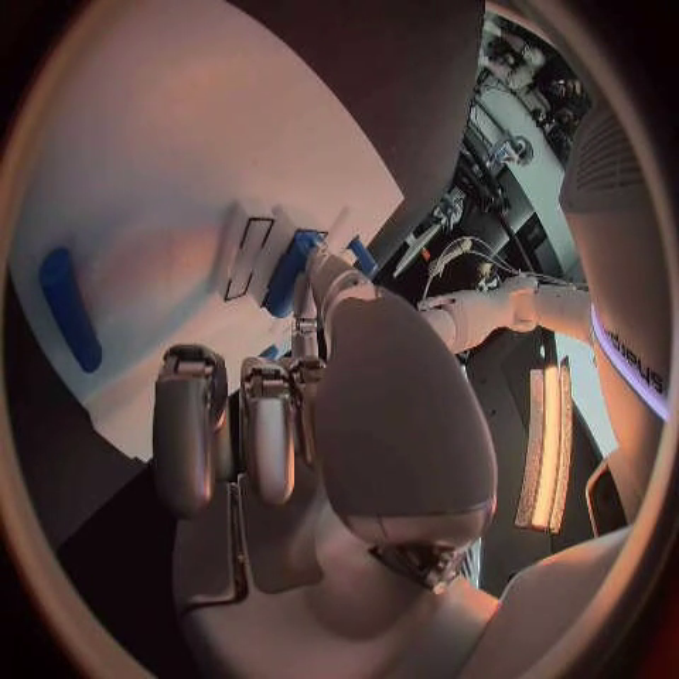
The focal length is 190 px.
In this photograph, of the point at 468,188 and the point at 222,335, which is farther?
the point at 468,188

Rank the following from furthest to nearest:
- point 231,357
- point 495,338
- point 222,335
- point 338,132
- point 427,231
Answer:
point 495,338 > point 427,231 > point 231,357 > point 222,335 > point 338,132

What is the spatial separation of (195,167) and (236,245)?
0.042m

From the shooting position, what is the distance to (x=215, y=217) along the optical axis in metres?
0.078

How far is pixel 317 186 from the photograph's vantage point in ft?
0.384

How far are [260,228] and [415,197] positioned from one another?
0.344 meters

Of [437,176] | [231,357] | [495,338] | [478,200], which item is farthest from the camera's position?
[495,338]

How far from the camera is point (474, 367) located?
2.631m

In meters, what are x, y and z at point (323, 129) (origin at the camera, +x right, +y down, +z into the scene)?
(-0.006, -0.094, 0.082)

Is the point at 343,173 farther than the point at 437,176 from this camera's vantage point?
No

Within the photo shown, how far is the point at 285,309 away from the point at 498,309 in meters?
0.526

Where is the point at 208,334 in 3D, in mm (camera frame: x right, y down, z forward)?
(-109, -4, 145)

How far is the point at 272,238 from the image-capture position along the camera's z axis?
105 mm

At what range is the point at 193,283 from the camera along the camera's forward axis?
0.314 feet

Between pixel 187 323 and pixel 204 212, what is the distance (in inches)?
2.83

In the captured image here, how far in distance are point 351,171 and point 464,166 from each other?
550 millimetres

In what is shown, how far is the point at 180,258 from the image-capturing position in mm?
77

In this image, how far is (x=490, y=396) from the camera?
2055 mm

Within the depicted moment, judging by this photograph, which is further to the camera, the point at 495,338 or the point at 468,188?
the point at 495,338

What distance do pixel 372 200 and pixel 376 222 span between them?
0.237 ft

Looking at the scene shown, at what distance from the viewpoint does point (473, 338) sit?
0.385m

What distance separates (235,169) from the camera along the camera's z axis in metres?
0.067

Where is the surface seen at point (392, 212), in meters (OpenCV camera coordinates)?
(0.099, -0.172, 0.286)
